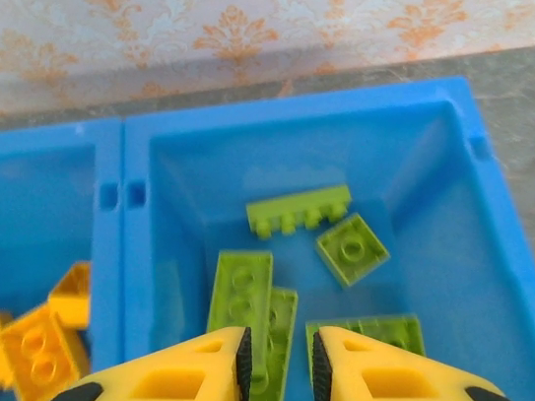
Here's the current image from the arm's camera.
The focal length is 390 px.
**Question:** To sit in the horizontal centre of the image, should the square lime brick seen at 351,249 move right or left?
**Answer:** left

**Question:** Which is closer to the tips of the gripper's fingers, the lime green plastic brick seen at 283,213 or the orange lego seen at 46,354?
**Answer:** lime green plastic brick

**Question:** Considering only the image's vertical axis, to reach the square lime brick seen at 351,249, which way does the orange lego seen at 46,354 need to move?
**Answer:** up

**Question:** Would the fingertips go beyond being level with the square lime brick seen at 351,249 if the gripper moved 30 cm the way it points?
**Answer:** yep

